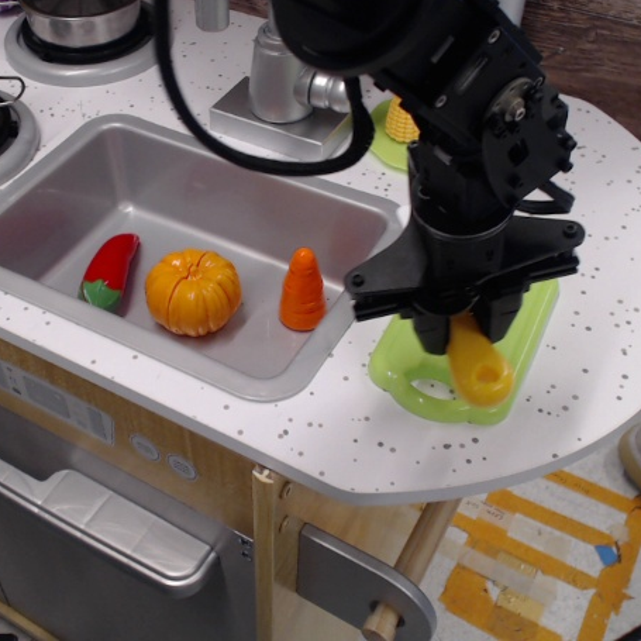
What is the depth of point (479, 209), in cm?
31.9
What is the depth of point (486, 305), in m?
0.416
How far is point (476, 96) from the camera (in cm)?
25.9
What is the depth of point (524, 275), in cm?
37.8
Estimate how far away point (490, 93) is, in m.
0.262
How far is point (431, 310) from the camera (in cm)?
38.1
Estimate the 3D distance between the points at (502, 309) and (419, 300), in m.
0.040
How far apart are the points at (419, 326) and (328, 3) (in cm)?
21.8
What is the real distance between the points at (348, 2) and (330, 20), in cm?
1.2
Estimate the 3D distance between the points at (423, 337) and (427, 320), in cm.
1.6
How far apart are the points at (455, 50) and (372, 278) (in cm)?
14.4
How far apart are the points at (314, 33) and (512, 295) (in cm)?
20.3
